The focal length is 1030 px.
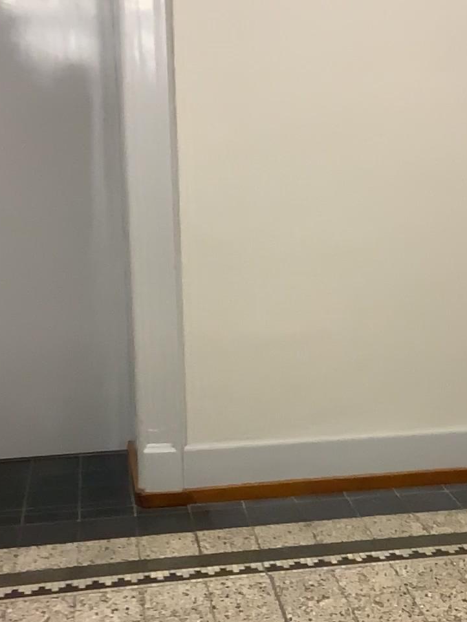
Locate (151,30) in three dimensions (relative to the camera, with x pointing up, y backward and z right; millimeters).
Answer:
(985, -3654, -286)

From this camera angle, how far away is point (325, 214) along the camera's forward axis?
12.7 feet

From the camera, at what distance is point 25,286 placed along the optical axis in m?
4.42

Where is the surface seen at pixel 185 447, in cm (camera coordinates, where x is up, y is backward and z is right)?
(-52, -393, -18)

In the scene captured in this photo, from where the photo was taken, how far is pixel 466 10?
149 inches

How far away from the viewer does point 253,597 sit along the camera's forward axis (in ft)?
10.3

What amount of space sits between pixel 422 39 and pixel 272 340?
1.26 meters

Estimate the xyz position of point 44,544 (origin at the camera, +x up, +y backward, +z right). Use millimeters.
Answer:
(-795, -3568, -641)

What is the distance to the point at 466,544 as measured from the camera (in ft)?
11.4

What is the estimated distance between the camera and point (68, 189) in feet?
14.3

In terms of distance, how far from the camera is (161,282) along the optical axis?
12.5 ft

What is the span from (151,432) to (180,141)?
1088 mm

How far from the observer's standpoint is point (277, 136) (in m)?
3.79

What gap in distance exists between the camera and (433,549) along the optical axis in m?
3.45
